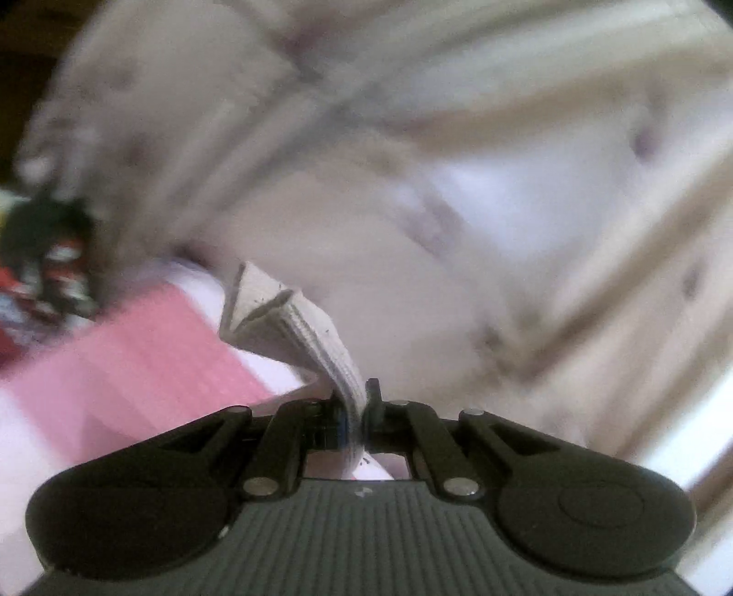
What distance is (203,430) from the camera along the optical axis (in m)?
0.079

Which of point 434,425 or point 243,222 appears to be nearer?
point 434,425

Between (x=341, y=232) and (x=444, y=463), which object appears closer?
(x=444, y=463)

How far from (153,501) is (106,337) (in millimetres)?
346

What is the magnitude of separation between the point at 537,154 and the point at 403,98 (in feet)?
0.715

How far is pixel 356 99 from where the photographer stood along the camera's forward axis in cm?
34.6

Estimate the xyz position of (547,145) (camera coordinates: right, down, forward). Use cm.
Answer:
(27.2, -23.2, 40.6)

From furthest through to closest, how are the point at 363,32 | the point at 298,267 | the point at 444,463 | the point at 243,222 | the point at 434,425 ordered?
the point at 298,267 > the point at 243,222 > the point at 363,32 > the point at 434,425 > the point at 444,463

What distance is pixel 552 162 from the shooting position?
417mm

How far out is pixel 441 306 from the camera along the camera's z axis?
520 mm

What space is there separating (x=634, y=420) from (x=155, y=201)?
1.012m

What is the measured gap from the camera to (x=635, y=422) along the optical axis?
0.553m

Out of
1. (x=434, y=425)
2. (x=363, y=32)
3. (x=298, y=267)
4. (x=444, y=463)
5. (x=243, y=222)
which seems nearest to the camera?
(x=444, y=463)

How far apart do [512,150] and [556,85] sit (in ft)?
0.428

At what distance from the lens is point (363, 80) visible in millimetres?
334

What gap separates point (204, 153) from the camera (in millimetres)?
375

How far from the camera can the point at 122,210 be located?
44.3cm

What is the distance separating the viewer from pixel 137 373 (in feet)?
1.024

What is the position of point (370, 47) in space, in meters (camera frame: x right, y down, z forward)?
(0.011, -0.307, 0.324)

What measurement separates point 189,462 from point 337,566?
0.134ft

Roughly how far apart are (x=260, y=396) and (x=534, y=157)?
0.537 metres

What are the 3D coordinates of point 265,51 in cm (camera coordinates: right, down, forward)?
(-11.6, -30.4, 31.6)

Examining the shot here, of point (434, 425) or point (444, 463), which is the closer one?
point (444, 463)
